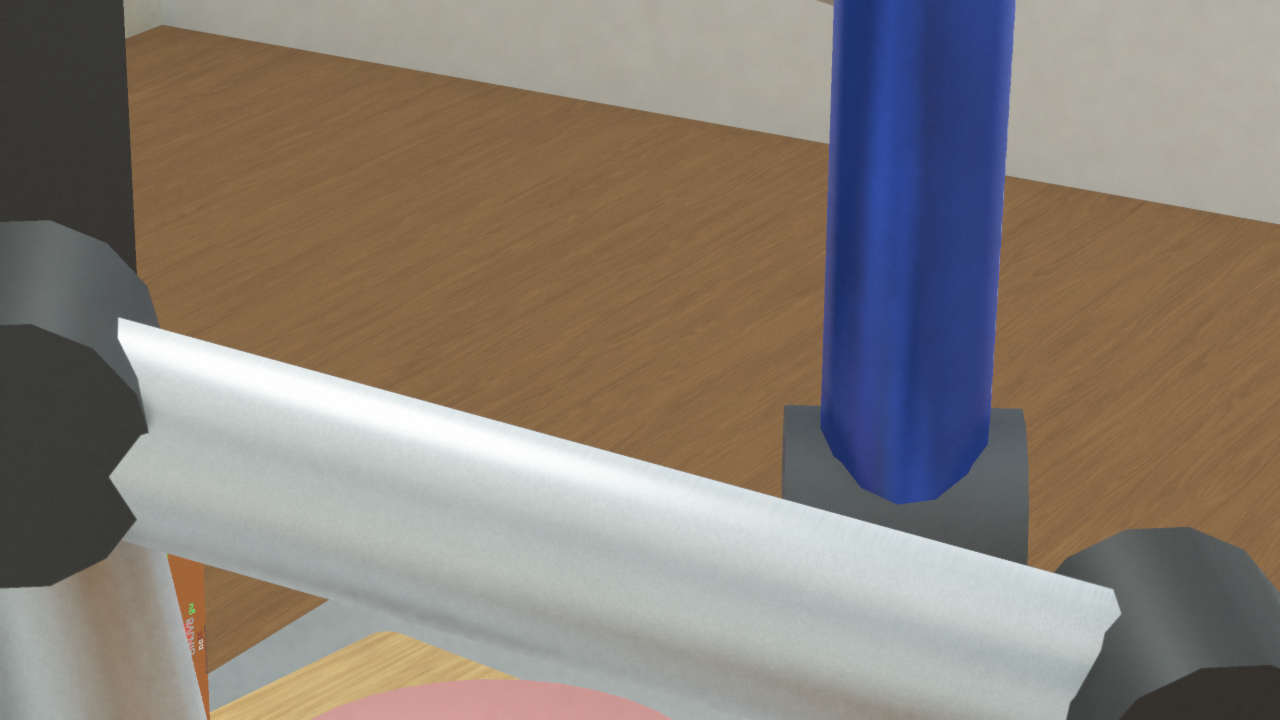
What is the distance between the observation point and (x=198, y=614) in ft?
5.463

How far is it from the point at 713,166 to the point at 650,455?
39.25 inches

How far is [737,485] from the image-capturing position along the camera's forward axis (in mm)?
3695

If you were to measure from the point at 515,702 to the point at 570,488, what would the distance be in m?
0.725

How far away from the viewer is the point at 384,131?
4831 mm

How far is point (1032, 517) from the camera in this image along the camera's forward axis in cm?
362.1

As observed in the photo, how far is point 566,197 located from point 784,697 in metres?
3.517

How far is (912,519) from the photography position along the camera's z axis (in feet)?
5.523

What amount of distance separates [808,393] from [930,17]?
2397mm

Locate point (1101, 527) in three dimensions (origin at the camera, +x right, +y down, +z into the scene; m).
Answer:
(0.471, 0.171, 3.599)

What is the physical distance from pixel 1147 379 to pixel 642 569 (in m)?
2.968

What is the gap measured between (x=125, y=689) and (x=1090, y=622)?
31.8 cm

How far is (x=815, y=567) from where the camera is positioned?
1.067 m

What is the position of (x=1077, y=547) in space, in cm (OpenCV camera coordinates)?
(44.0, 18.9, 355.2)

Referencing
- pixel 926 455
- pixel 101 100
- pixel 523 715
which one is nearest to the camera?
pixel 926 455

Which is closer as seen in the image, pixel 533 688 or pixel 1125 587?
pixel 1125 587

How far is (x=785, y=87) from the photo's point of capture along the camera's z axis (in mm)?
4797

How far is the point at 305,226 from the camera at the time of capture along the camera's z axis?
445.9 cm

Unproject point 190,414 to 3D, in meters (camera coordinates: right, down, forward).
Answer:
(-0.140, 0.017, 1.100)

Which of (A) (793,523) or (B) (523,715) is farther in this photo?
(B) (523,715)

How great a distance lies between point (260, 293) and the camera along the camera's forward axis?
423.0 cm

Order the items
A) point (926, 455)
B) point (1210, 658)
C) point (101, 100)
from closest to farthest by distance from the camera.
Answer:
1. point (1210, 658)
2. point (926, 455)
3. point (101, 100)

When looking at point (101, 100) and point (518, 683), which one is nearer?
point (518, 683)
